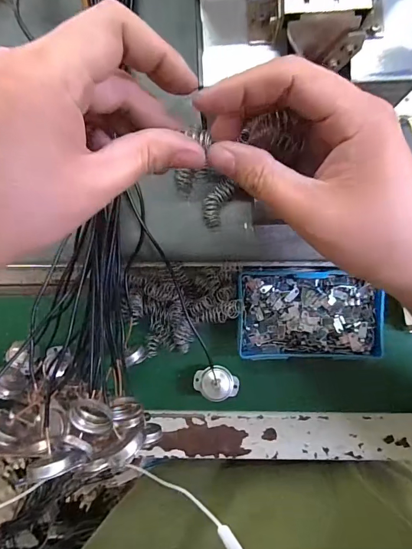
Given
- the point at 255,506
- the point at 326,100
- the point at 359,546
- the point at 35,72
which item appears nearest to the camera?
the point at 35,72

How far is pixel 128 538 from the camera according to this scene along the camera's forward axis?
28.1cm

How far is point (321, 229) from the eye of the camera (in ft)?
0.539

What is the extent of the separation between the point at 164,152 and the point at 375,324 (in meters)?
0.223

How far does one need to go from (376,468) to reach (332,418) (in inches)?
3.21

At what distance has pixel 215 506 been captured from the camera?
0.983 ft

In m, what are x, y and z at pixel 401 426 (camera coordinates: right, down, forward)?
(0.166, 0.129, 0.310)

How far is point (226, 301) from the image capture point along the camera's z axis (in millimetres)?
295

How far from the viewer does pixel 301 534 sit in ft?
0.892

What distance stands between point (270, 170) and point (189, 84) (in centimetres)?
5.3

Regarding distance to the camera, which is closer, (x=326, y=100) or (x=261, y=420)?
(x=326, y=100)

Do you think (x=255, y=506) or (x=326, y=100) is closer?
(x=326, y=100)

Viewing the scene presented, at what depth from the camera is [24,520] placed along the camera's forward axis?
2.095 ft

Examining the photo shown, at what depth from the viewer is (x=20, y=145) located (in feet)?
0.428

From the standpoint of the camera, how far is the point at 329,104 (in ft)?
0.501

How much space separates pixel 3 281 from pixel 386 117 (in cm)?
31.7

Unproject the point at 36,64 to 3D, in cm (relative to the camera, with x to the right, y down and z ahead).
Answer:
(-5.9, -7.3, 12.7)

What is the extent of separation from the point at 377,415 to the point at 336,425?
36 mm

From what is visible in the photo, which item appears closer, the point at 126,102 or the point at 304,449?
the point at 126,102

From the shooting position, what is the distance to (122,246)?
11.26 inches

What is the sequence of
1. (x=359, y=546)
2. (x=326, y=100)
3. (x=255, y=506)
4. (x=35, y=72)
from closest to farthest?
(x=35, y=72)
(x=326, y=100)
(x=359, y=546)
(x=255, y=506)

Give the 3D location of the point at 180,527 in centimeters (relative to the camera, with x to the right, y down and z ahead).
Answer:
(-2.1, 20.9, 30.1)

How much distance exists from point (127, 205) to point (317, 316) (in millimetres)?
180
